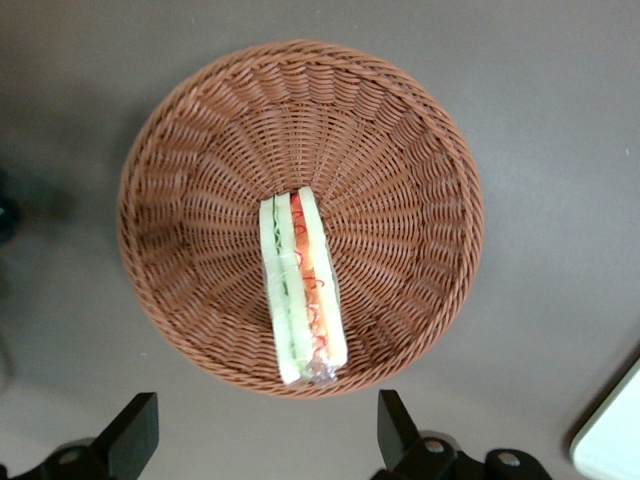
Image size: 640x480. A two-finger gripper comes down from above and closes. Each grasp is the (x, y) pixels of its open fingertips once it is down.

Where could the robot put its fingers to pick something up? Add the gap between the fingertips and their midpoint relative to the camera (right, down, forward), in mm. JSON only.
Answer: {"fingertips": [[253, 296], [348, 269]], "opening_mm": 75, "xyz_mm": [-17, 28, 292]}

